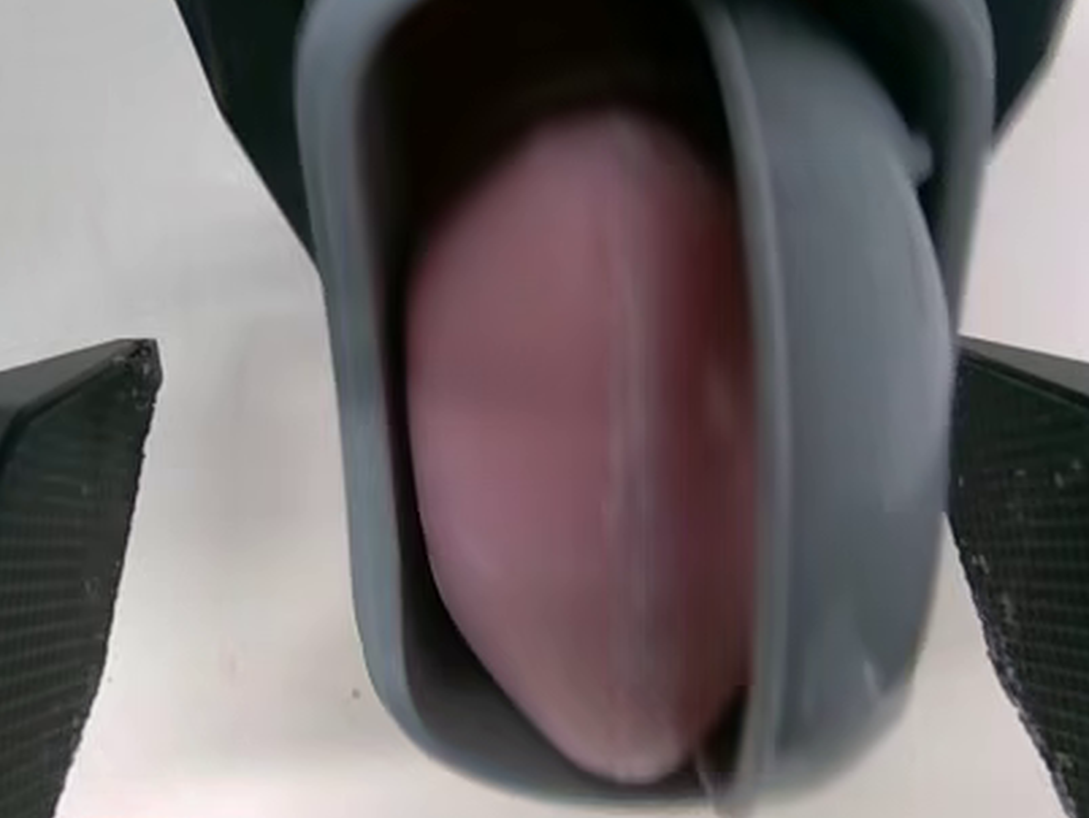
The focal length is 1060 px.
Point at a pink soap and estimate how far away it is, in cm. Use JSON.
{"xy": [581, 361], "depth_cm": 6.0}
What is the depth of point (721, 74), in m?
0.062
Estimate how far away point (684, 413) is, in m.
0.060
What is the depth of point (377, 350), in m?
0.072
